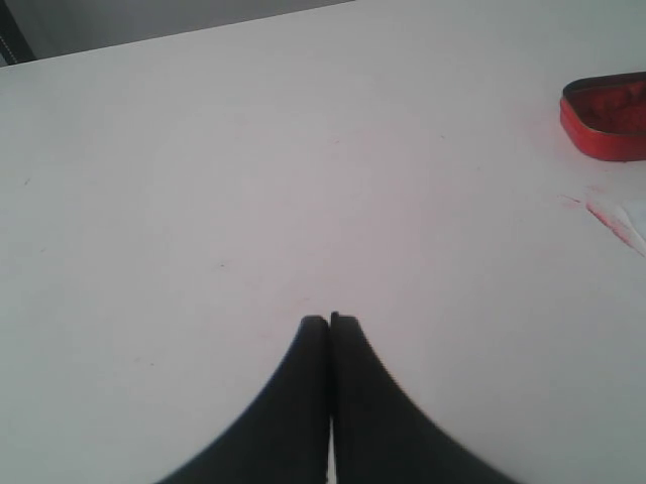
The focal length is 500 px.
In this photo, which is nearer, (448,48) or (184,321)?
(184,321)

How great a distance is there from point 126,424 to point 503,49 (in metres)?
0.516

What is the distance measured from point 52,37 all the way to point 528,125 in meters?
0.980

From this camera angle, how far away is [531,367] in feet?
0.870

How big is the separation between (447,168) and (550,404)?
212mm

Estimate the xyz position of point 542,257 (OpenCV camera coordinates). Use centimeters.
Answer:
(14.4, 2.5, 32.6)

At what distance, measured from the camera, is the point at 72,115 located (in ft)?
1.901

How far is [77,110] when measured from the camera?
586 mm

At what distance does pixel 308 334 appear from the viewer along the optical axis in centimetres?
10.5

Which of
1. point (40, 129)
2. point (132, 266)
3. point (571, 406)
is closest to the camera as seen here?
point (571, 406)

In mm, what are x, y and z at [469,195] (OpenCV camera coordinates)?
(114, -19, 383)

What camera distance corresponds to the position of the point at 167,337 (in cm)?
31.3

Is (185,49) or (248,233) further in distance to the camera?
(185,49)

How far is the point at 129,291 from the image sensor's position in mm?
350

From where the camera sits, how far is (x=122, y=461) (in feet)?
0.841

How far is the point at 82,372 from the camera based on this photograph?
0.989 feet

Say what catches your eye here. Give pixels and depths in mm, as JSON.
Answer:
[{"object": "tin", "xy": [607, 115], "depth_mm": 419}]

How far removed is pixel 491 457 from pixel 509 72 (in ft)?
1.325
